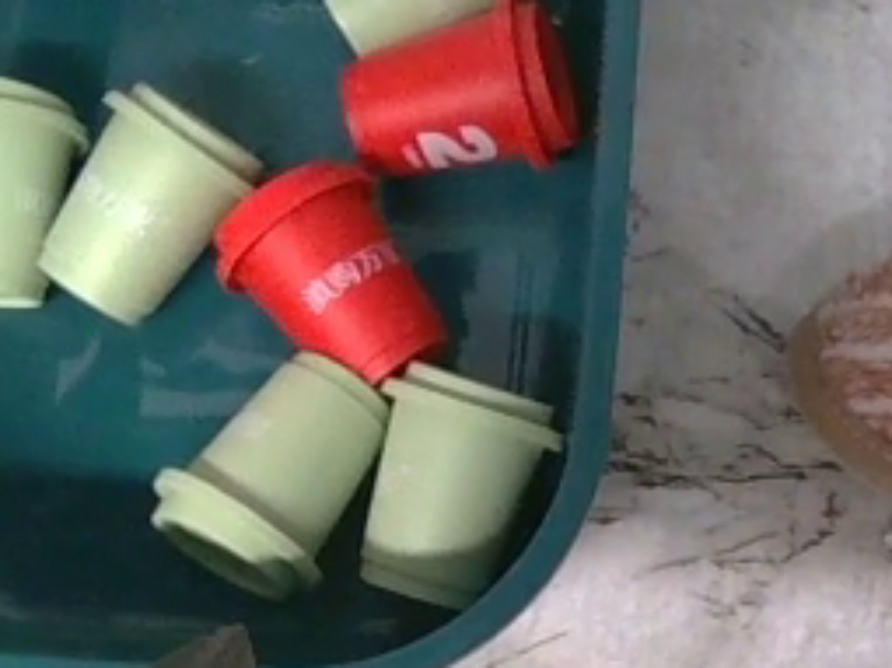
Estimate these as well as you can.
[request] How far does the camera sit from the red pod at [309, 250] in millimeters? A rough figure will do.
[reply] 268 mm
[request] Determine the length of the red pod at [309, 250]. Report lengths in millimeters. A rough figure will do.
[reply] 44 mm
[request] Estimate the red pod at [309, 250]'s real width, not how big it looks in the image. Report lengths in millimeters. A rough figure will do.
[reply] 28 mm
